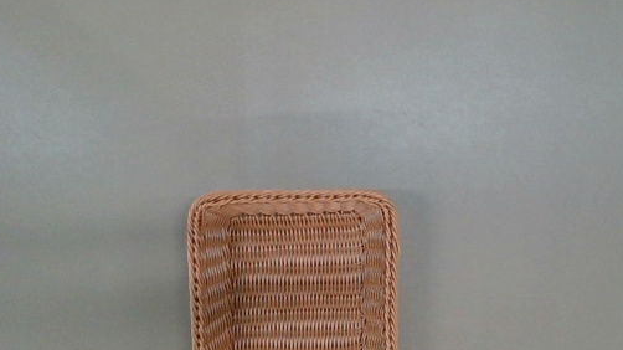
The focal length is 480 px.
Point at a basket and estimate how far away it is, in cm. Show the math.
Position in the image: (292, 268)
Opposite edges: (192, 329), (396, 329)
Span in the image = 396 - 192 = 204 px
Real span: about 24.2 cm
Distance from the camera = focal length * real span / span in the image = 480 * 24.2 / 204 = 56.9 cm
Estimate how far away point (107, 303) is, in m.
0.616
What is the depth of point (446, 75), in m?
0.606
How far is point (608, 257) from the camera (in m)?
0.641
